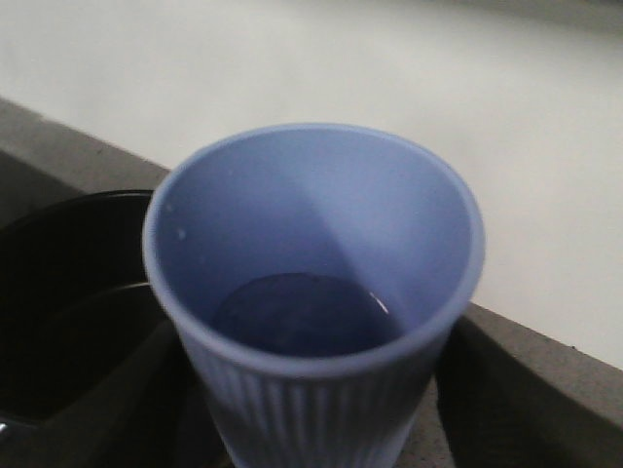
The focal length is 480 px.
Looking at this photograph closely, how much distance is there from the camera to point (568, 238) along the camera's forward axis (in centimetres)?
40.6

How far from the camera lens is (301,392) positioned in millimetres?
86

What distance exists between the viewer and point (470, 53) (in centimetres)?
36.9

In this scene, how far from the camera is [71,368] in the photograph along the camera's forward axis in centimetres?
31.7

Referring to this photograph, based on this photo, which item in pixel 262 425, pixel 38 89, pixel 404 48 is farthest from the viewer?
pixel 38 89

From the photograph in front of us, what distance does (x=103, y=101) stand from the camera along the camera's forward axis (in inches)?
23.67

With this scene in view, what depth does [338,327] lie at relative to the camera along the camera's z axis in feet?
0.54

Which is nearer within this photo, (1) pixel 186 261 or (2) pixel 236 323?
(1) pixel 186 261

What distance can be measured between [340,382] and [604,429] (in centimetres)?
4.0

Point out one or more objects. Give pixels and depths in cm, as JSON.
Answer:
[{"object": "pale blue ribbed cup", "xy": [311, 244], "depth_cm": 16.8}]

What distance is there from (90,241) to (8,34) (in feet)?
1.48

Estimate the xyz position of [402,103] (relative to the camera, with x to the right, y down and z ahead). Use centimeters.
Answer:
(7.6, -10.4, 41.4)

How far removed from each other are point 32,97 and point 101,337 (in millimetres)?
484

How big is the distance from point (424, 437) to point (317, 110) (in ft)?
0.97

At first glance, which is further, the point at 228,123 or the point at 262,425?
the point at 228,123

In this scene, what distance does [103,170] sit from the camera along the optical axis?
615mm

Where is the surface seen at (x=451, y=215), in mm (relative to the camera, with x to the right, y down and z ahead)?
(35, -2, 125)

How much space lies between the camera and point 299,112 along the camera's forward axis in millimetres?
469
